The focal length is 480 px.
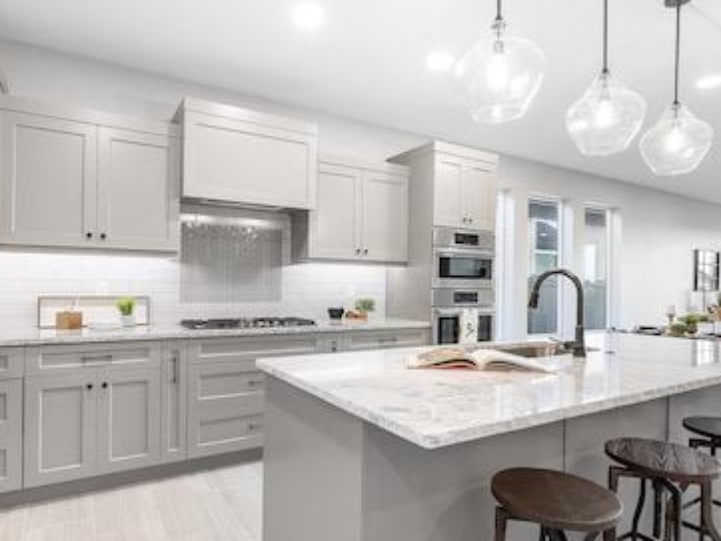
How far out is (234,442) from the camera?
310 cm

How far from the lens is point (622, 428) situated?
2028 millimetres

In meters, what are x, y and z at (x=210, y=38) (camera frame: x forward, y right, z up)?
(2.99, -0.95, 1.45)

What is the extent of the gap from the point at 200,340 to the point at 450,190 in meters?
2.45

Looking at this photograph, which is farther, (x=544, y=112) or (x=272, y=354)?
(x=544, y=112)

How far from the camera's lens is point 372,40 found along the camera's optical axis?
3.06 meters

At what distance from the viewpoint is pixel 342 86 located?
3.74 m

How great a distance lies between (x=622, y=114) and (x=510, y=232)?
11.1 ft

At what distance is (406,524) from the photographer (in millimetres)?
1390

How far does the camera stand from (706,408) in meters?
2.54

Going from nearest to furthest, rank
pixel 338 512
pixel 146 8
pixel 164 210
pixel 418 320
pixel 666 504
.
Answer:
pixel 338 512, pixel 666 504, pixel 146 8, pixel 164 210, pixel 418 320

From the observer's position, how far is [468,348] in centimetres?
223

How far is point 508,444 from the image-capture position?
164 centimetres

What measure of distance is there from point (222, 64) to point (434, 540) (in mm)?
3181

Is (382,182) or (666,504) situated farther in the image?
(382,182)

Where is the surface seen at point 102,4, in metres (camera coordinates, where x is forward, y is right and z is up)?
(2.62, -1.45, 1.47)

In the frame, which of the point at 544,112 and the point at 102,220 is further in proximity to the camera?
the point at 544,112

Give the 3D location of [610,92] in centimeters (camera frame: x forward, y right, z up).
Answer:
(237, 118, 84)

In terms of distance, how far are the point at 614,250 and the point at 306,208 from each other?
519cm

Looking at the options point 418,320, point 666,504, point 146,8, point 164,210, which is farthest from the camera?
point 418,320

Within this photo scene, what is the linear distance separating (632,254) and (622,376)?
6161mm

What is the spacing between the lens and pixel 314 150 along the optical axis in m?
3.65

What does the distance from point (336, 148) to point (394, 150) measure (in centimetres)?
69
